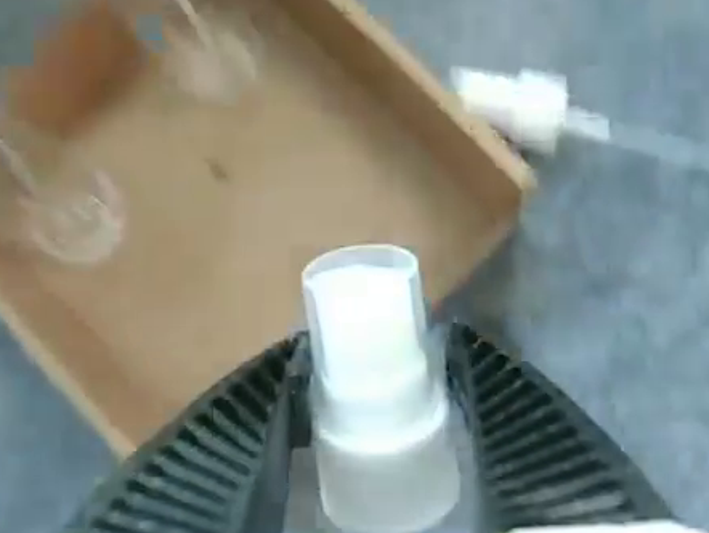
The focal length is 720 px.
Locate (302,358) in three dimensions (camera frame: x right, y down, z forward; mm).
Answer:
(-9, 16, 127)

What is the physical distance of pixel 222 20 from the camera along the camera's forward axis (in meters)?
0.272

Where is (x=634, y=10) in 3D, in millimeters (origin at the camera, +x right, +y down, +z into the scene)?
(102, -93, 260)

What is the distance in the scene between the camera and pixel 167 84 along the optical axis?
10.72 inches

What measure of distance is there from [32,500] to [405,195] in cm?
17.1

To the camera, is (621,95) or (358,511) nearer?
(358,511)

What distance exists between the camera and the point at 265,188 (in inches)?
10.46

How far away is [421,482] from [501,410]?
0.030 meters

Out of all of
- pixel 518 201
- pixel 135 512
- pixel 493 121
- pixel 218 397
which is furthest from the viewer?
pixel 493 121

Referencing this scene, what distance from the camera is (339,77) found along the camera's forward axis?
26.7 cm

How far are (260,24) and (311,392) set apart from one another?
7.25 inches

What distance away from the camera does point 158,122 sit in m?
0.271

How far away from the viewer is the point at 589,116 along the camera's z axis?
0.847 ft

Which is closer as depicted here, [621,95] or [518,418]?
[518,418]

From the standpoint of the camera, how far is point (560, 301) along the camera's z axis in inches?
9.96

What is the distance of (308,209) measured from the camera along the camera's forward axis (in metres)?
0.264

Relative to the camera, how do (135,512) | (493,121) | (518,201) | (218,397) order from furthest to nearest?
(493,121)
(518,201)
(218,397)
(135,512)

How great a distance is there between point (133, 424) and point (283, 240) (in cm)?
8.0

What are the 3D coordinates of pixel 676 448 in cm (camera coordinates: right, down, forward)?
(10.8, 6.1, 24.4)

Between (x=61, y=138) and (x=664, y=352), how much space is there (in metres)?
0.231

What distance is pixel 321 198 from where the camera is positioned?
0.264 meters

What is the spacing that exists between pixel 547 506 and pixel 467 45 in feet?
0.690
